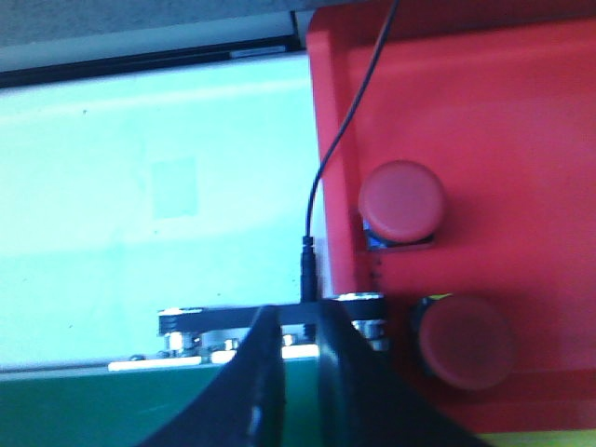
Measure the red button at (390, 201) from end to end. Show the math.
Physical span ≈ 3.8 cm
Endpoints: (358, 201), (445, 201)
Span in the image = 445 − 358 = 87 px
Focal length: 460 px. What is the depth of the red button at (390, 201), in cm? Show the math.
Depth = focal length × physical span ÷ span in the image = 460 × 3.8 ÷ 87 = 20.1 cm
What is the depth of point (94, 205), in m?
0.308
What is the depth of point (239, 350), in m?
0.089
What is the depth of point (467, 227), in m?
0.273
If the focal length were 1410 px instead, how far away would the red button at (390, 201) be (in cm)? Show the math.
Depth = focal length × physical span ÷ span in the image = 1410 × 3.8 ÷ 87 = 61.6 cm
